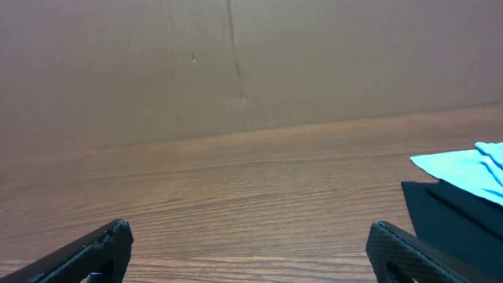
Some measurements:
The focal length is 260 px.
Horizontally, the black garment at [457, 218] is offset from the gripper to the right.
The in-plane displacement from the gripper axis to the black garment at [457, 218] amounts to 245 millimeters right and 137 millimeters down.
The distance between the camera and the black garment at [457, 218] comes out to 299 millimeters.
